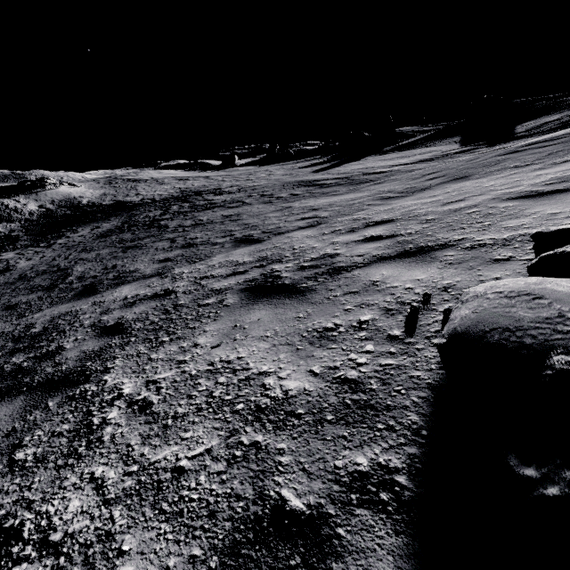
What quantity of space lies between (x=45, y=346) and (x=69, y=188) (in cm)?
4383

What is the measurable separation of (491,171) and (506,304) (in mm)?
7711

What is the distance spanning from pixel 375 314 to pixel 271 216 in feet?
27.5

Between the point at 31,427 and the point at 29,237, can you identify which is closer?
the point at 31,427

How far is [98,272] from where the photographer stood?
8.68 metres

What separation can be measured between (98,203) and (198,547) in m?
37.7

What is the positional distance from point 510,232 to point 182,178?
154ft

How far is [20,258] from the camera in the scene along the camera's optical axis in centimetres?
1456

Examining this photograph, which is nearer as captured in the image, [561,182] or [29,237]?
[561,182]

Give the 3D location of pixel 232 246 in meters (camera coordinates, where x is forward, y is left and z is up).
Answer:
(7.52, 1.37, 1.02)

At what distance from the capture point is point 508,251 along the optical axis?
2.60 m

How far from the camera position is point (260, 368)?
6.98ft

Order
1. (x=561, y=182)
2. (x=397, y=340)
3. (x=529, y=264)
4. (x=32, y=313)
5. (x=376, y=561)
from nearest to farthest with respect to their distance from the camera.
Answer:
(x=376, y=561)
(x=397, y=340)
(x=529, y=264)
(x=561, y=182)
(x=32, y=313)

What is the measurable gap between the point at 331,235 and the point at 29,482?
199 inches

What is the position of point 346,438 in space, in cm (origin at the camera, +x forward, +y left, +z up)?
(134, -29, -72)

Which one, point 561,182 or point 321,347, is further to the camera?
point 561,182

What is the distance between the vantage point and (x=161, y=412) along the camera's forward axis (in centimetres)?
200

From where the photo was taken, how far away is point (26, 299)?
7930mm

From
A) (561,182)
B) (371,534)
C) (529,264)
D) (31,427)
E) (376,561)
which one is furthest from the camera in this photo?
(561,182)

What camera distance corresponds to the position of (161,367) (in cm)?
267

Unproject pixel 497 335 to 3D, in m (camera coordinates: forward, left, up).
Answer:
(1.25, -0.93, -0.22)

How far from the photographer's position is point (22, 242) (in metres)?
21.8

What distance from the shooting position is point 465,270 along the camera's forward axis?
2.50m
